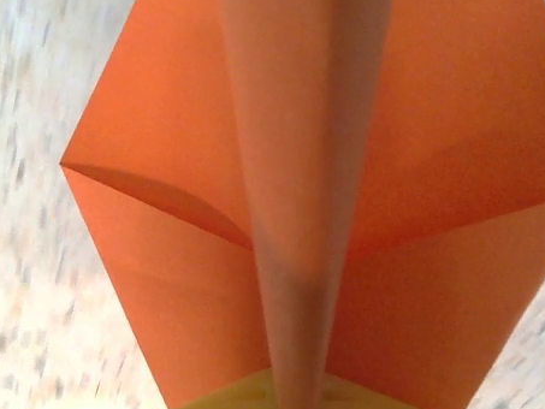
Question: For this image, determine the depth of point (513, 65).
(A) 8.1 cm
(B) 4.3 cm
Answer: (A) 8.1 cm

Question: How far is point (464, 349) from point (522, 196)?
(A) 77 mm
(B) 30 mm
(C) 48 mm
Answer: (B) 30 mm

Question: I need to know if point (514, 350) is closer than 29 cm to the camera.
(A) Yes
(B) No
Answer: (A) Yes

